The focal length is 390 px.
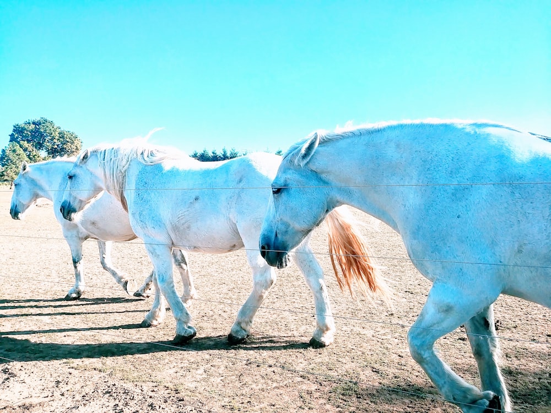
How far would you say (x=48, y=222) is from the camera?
14.7m

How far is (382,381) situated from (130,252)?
763cm

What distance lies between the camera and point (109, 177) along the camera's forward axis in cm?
474

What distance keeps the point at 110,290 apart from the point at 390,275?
467 centimetres

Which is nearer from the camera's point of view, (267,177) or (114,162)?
(267,177)

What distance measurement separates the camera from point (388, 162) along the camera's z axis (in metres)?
2.36

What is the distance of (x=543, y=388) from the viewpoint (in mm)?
2865

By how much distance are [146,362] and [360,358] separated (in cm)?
200

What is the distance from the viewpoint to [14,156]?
4978 centimetres

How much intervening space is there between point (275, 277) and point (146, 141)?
2418mm

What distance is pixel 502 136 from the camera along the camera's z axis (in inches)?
82.8

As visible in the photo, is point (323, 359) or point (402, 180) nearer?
point (402, 180)

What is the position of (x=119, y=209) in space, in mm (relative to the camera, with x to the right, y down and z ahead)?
(-2356, 46, 5832)

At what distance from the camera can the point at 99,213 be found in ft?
19.4

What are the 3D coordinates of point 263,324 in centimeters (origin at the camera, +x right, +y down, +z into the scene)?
(-14, 139, 455)

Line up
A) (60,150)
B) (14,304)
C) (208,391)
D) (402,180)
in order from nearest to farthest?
(402,180) < (208,391) < (14,304) < (60,150)

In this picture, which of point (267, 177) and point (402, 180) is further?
point (267, 177)

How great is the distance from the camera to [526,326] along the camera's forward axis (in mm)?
4078

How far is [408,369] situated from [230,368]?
1.54m

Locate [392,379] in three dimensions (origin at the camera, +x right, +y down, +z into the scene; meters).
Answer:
(0.94, 1.40, 3.10)

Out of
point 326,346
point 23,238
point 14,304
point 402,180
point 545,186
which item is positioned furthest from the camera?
point 23,238

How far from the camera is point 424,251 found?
6.87ft

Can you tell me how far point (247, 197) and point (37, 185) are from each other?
5182 millimetres
